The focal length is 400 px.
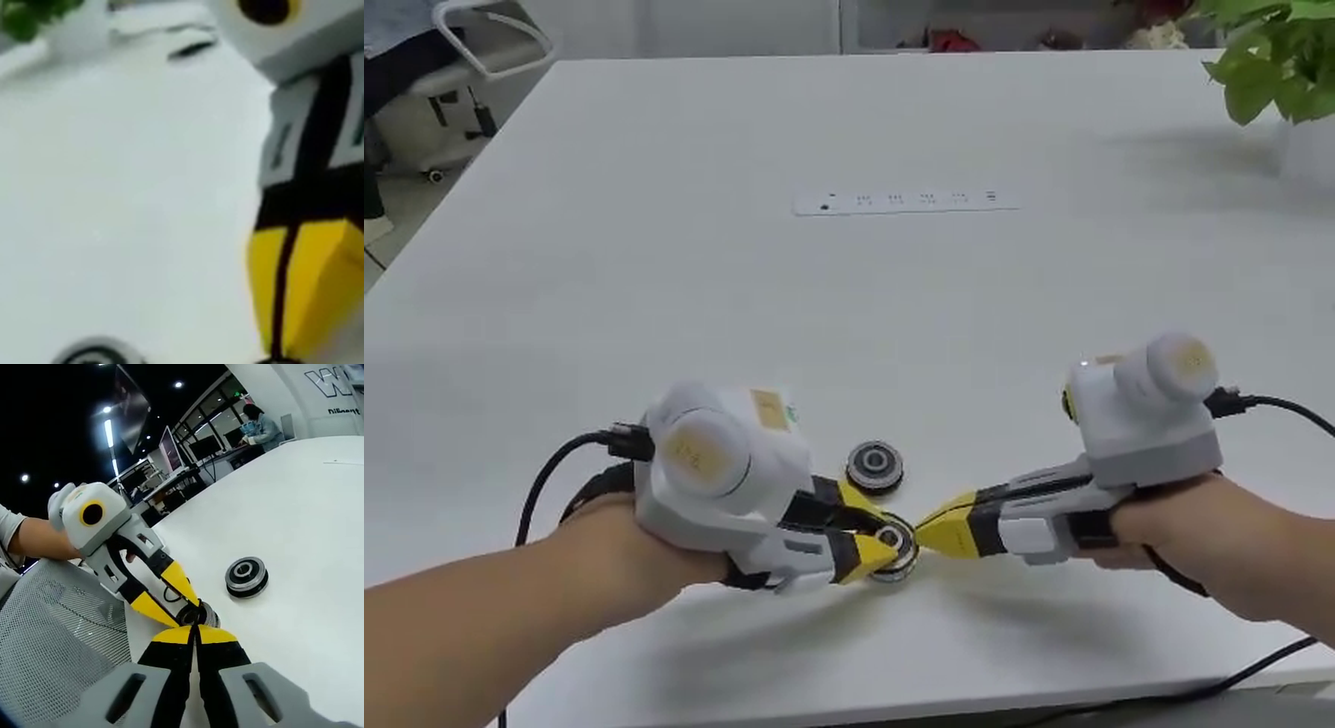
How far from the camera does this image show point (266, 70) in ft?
0.62

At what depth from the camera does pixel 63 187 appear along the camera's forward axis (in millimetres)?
309

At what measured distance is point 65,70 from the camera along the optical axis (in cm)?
71.7

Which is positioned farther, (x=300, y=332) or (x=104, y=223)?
(x=104, y=223)

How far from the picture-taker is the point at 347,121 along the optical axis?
5.61 inches

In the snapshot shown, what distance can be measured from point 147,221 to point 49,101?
0.37 m

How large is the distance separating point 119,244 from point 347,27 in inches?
6.63

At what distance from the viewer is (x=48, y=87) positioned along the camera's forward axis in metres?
0.62

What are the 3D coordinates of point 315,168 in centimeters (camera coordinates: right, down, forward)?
(5.4, -0.6, 15.6)

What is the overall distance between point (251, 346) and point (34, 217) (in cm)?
18.5

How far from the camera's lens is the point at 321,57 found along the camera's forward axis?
0.17 m

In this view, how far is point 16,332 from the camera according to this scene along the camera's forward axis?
0.18 metres

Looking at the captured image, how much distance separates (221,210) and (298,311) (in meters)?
0.13

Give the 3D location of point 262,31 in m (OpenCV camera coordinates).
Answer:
(0.033, -0.067, 0.166)

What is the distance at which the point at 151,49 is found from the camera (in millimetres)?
742

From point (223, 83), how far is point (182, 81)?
6.0cm

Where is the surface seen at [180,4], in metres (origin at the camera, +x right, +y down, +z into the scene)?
(-0.032, -0.689, 1.462)

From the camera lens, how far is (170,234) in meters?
0.23

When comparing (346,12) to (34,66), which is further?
(34,66)

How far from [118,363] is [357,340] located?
99mm

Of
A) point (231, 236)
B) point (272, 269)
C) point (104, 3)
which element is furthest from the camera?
point (104, 3)

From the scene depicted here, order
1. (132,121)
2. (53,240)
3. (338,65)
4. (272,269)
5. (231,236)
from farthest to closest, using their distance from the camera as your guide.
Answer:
1. (132,121)
2. (53,240)
3. (231,236)
4. (338,65)
5. (272,269)

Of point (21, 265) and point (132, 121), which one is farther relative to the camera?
point (132, 121)
